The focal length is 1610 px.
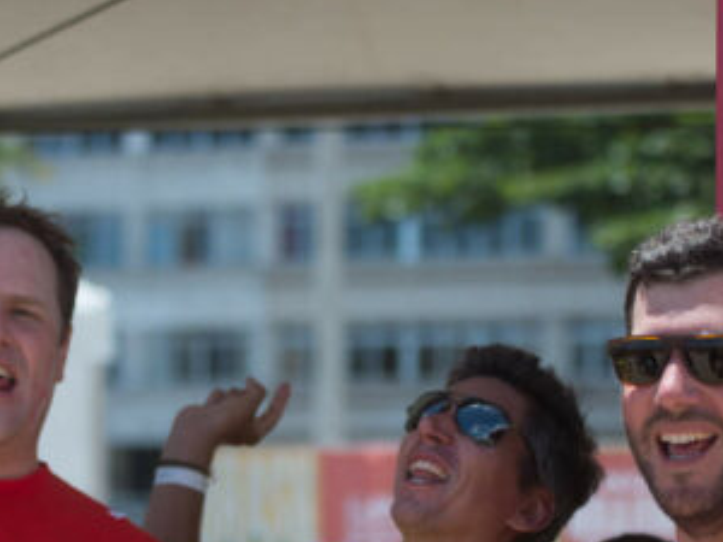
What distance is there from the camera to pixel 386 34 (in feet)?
19.3

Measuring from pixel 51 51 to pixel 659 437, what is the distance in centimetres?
412

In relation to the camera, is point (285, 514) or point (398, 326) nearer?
point (285, 514)

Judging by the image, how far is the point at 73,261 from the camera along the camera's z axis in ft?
9.56

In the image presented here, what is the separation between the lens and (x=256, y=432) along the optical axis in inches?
144

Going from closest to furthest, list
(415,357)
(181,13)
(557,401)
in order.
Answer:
(557,401) → (181,13) → (415,357)

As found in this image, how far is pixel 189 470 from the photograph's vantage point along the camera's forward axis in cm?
339

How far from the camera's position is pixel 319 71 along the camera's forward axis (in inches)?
246

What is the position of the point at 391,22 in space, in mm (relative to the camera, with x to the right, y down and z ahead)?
(104, -879, 5782)

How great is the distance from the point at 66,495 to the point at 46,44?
335 cm

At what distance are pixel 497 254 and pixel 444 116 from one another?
3067 centimetres

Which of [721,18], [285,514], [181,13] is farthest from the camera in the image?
[285,514]

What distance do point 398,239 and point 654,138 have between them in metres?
16.6

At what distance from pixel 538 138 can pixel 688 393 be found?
73.4 feet

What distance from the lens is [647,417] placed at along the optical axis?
228cm

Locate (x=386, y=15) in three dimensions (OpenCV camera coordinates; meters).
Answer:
(0.09, -0.89, 5.72)

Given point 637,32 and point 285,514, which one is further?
point 285,514

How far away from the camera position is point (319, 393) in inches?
1353

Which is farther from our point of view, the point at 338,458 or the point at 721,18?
the point at 338,458

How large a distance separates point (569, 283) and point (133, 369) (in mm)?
11058

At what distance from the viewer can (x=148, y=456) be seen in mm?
40068

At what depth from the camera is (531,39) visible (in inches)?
236

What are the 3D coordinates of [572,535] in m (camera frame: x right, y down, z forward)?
(1.71, 2.16, 13.06)
